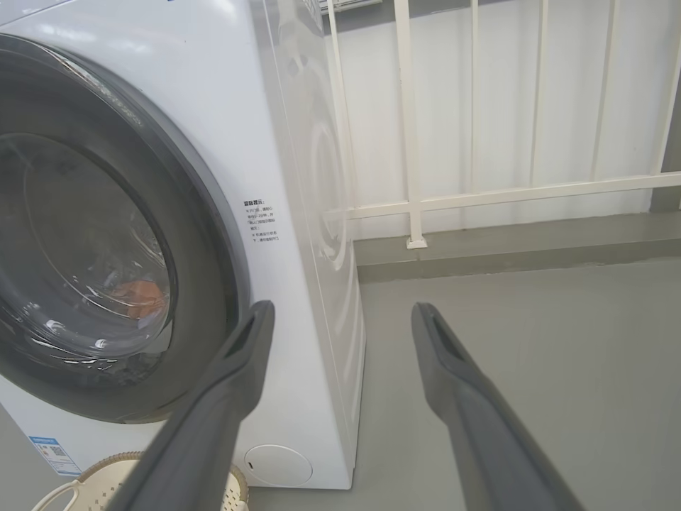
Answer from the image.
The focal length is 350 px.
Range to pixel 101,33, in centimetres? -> Estimated at 32.1 centimeters.
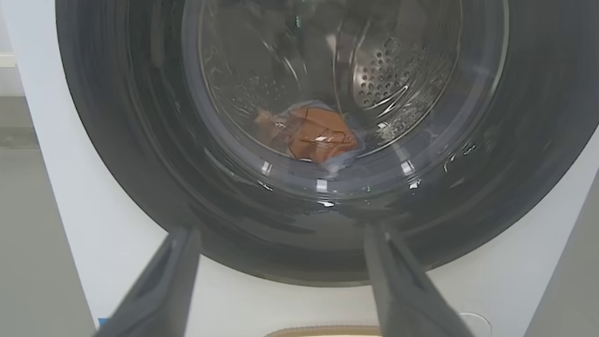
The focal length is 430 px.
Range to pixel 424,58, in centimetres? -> Estimated at 45.2 centimeters.
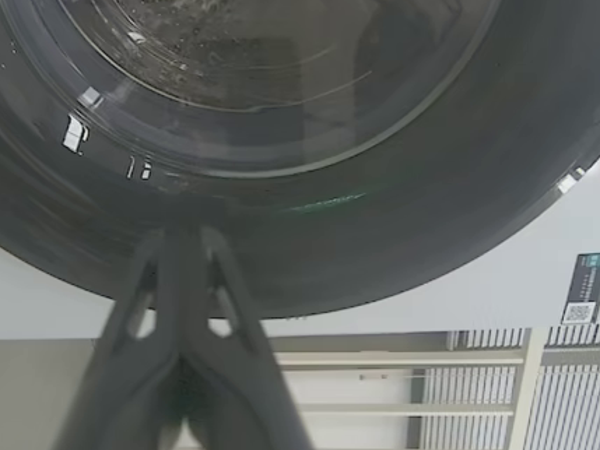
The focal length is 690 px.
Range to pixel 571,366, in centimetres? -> Estimated at 164.0 centimeters.
